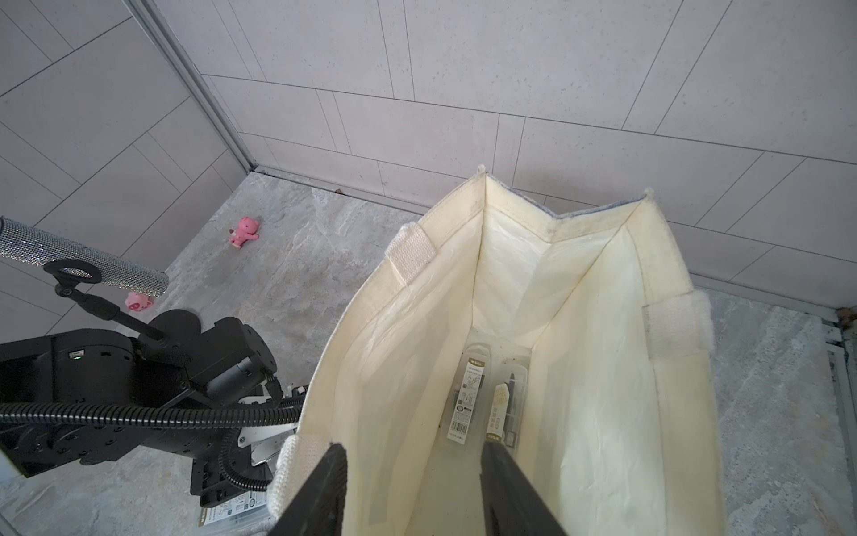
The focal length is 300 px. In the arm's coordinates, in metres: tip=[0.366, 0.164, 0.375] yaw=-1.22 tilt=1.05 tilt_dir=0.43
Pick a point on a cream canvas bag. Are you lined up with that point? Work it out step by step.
Cream canvas bag: pixel (603, 325)
Spot straight below the gripper: (450, 487)
Error right in the picture ≈ 0.139 m
Error up in the picture ≈ 0.104 m
Picture right, in the arm's axes = (cos(yaw), sin(yaw)) = (cos(-1.22), sin(-1.22)) = (0.344, -0.939)
Picture up, in the arm's axes = (-sin(yaw), cos(yaw)) = (0.939, 0.344)
Move = error right * picture right + error up * picture up = 0.139 * (0.344, -0.939) + 0.104 * (0.939, 0.344) = (0.145, -0.095) m
Goal = tip + move = (0.366, 0.164) + (0.145, -0.095) = (0.511, 0.069) m
Distance to move = sqrt(0.145^2 + (-0.095)^2) = 0.173 m
Lined up (within 0.02 m)? 0.173 >= 0.02, so no
